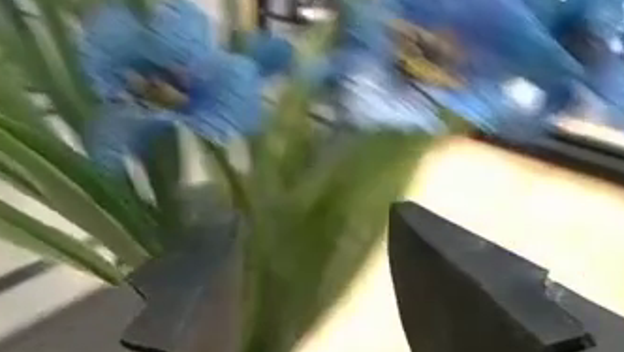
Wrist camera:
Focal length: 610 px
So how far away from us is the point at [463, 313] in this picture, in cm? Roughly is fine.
Approx. 8 cm.

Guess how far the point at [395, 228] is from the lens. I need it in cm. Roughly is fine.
Approx. 10 cm.

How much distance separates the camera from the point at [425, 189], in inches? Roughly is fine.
Approx. 25 in.

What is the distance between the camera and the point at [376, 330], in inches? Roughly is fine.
Approx. 17 in.

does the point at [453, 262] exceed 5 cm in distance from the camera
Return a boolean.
True

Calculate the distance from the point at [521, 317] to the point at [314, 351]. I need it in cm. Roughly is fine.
Approx. 35 cm.

